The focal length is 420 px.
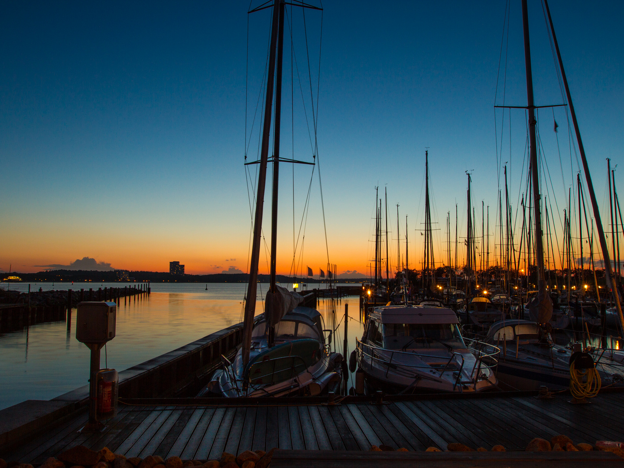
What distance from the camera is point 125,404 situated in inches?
251

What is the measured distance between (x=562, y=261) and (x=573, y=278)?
94.1 ft

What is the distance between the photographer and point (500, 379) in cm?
1254

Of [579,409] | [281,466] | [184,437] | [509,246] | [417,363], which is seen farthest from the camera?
[509,246]

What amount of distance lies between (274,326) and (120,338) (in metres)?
23.7

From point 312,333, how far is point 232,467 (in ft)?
32.2

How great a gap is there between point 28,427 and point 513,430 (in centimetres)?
615

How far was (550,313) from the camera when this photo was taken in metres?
11.9

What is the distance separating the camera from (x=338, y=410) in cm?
626

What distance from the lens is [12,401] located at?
15.1 meters

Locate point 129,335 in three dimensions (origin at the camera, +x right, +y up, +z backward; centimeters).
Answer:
(-1417, -789, -3247)

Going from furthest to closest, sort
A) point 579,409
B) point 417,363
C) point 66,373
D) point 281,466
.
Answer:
point 66,373
point 417,363
point 579,409
point 281,466

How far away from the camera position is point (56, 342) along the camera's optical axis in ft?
93.0

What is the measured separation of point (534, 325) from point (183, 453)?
43.0 ft

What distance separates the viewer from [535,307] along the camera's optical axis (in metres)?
11.8

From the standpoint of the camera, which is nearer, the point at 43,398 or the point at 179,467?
the point at 179,467

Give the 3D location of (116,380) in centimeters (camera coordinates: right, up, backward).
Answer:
(-272, -205, -584)

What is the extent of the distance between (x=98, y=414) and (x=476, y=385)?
816cm

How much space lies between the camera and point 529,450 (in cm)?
469

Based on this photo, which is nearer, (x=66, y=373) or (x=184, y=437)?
(x=184, y=437)

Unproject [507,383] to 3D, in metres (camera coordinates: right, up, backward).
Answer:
(5.83, -4.45, -12.43)

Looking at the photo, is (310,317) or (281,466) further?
(310,317)

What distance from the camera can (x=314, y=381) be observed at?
33.0 ft
